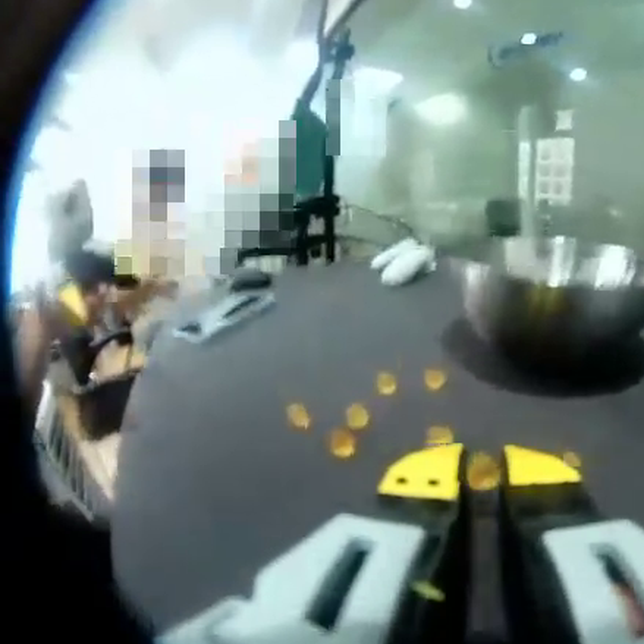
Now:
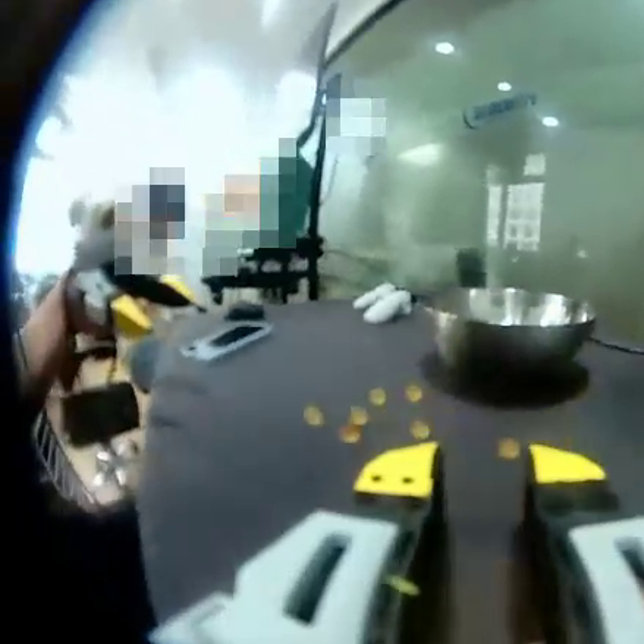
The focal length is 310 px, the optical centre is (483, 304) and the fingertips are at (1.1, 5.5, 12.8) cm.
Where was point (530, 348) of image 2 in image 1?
[582, 315]
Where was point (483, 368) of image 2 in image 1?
[522, 340]
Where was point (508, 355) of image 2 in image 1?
[554, 323]
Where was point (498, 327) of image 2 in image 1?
[543, 287]
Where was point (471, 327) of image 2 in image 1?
[510, 286]
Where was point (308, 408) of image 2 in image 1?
[293, 405]
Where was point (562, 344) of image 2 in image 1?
[624, 311]
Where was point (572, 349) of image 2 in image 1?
[640, 320]
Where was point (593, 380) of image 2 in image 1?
out of view
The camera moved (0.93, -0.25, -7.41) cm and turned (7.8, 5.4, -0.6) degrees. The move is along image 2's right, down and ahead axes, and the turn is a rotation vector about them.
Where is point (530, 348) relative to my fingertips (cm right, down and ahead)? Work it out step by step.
Same point in image 1: (582, 315)
Lens distortion: too large to triangulate
Depth: about 26.6 cm
Right of the camera = (x - centre x) * depth / focal length = (530 - 483) * 26.6 / 310 = 4.0 cm
Down from the camera = (y - centre y) * depth / focal length = (348 - 304) * 26.6 / 310 = 3.8 cm
From the fingertips = (right, down, depth) - fingertips = (4.0, 3.8, 26.6) - (1.1, 5.5, 12.8) = (2.9, -1.7, 13.8) cm
Is that point where the fingertips would close? no
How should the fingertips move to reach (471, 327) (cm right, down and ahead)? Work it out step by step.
Same point in image 1: (510, 286)
Lens distortion: small
Without the rotation = (510, 286) rotated by (-7.8, -5.4, 0.6) degrees = (481, 328)
Parallax in x = 481 - 471 = 10 px
Pixels from centre = 481 - 483 = -2 px
Depth = (focal length * move right - pixels from centre * move ahead) / parallax = (310 * 0.93 - (-2) * (-7.41)) / 10 = (288.3 - 14.82) / 10 = 273.48 / 10 = 27.3 cm
Right of the camera = (x - centre x) * depth / focal length = (471 - 483) * 27.3 / 310 = -1.1 cm
Down from the camera = (y - centre y) * depth / focal length = (327 - 304) * 27.3 / 310 = 2.0 cm
From the fingertips = (right, down, depth) - fingertips = (-1.1, 2.0, 27.3) - (1.1, 5.5, 12.8) = (-2.2, -3.5, 14.5) cm
Is that point where the fingertips would close? no
